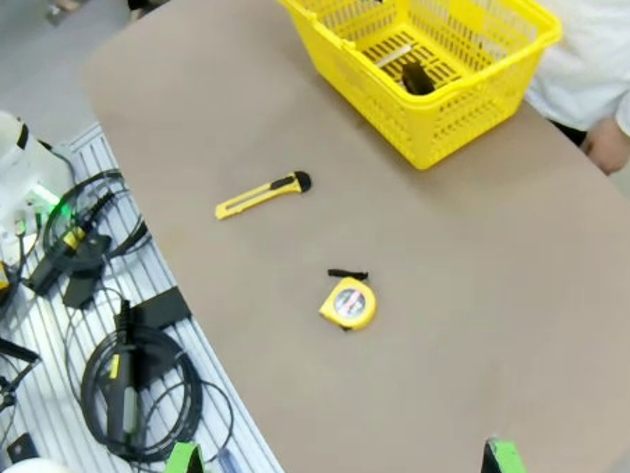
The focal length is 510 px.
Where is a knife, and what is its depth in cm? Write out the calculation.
Location: (262, 197)
Endpoints: (215, 210), (310, 178)
Size in the image = sqrt((310 - 215)**2 + (210 - 178)**2) = 100 px
Real size ~ 14.5 cm
Depth = focal length * real size / size in the image = 510 * 14.5 / 100 = 74.0 cm
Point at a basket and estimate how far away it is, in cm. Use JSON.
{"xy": [416, 36], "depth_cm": 78.2}
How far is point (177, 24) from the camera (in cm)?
91.0
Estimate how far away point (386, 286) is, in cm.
64.1
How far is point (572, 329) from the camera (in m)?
0.59
